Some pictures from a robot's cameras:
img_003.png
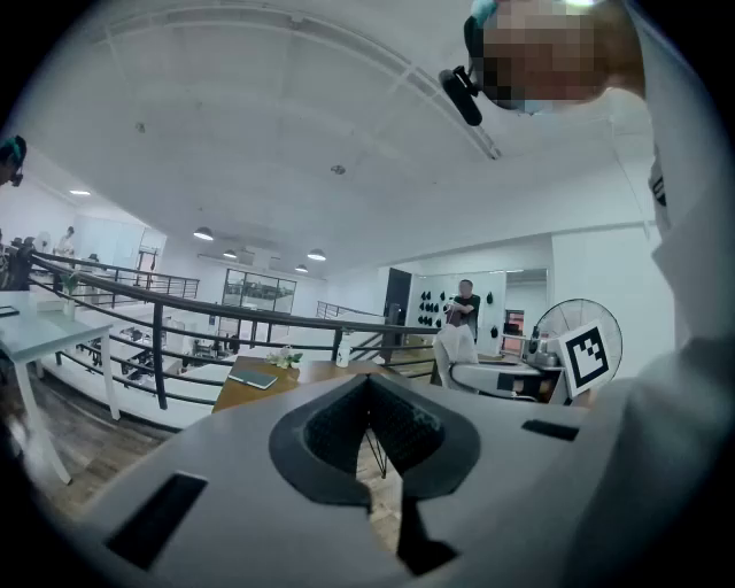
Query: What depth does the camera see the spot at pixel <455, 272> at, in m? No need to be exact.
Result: Roughly 4.4 m
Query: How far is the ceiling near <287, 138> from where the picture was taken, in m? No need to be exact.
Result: Roughly 2.1 m
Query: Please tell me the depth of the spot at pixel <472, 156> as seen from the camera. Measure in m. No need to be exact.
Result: Roughly 2.0 m
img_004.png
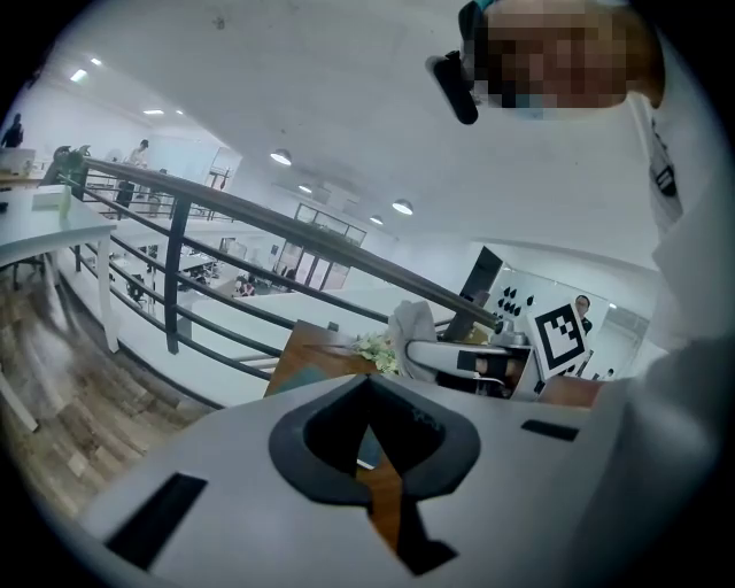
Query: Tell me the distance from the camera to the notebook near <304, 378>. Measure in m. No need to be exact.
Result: Roughly 0.3 m
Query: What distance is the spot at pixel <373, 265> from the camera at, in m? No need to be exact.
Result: Roughly 0.6 m
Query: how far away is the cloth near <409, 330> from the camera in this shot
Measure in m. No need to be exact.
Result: Roughly 0.2 m
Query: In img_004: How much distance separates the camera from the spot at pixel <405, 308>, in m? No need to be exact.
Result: Roughly 0.2 m
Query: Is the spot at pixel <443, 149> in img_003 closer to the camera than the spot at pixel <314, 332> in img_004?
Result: No
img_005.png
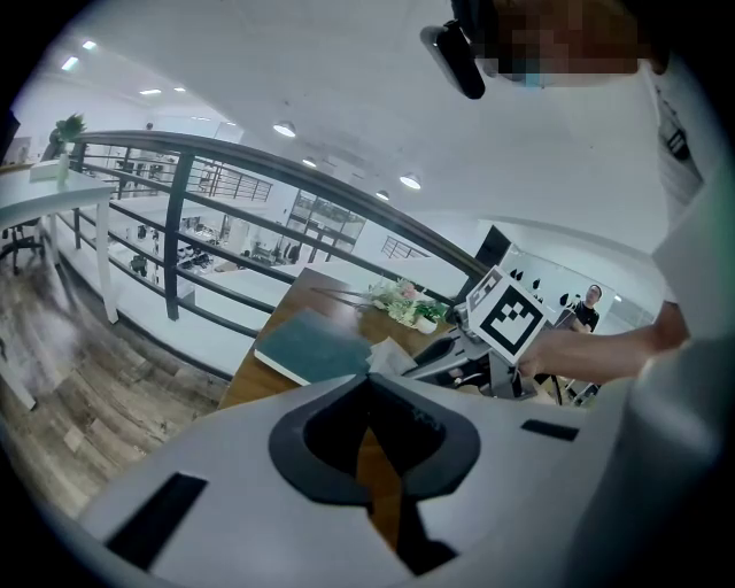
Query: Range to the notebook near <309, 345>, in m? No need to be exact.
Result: Roughly 0.2 m
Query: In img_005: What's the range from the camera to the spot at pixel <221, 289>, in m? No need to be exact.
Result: Roughly 0.6 m
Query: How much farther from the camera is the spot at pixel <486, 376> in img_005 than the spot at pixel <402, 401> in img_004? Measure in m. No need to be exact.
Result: 0.1 m
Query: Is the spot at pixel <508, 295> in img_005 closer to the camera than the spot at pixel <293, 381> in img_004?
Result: Yes
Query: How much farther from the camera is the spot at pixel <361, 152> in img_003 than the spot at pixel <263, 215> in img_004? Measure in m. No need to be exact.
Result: 1.8 m
